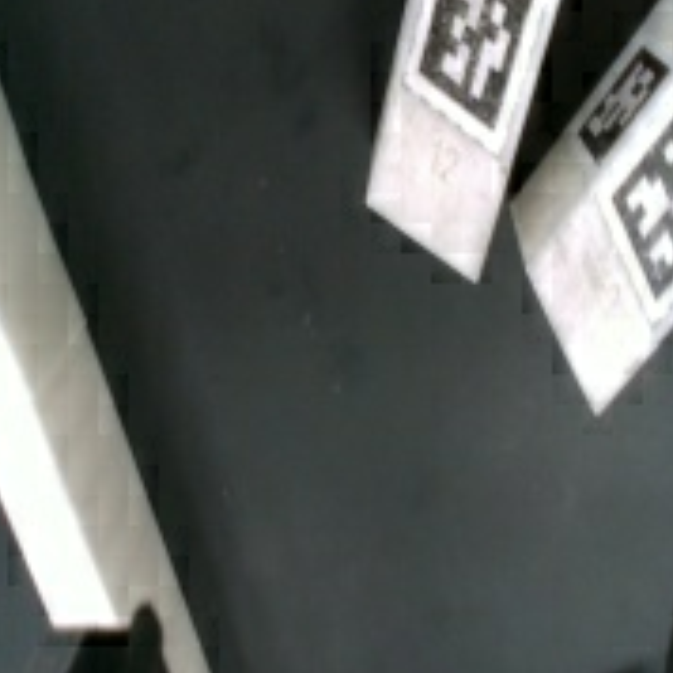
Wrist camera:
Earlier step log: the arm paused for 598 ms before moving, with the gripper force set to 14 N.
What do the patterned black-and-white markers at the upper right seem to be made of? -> They seem to be printed paper or sticker labels.
Which object lies further away from the lens, the white strip located at (43, 342) or the point at (516, 134)? -> The white strip located at (43, 342).
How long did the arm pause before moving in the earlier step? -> The arm paused for 598 ms.
Please compute the straight-line distance between the point at (224, 247) and the white strip located at (43, 342). -> They're about 5.2 cm apart.
Find the real distance, not the image one, between the point located at (652, 190) and the tag-up leg located at (470, 77). -> Roughly 4.5 cm in a straight line.
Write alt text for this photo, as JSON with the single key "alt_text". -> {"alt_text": "Close view of a dark surface with pale, marker-covered pieces at the upper right and a long white piece along the left edge."}
How far is the point at (538, 516) from me, looking through this camera? -> Looks like 19.2 cm.
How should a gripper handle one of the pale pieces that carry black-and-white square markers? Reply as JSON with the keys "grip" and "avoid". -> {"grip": "hold it firmly by two opposite sides", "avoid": "scraping or covering the printed markers"}
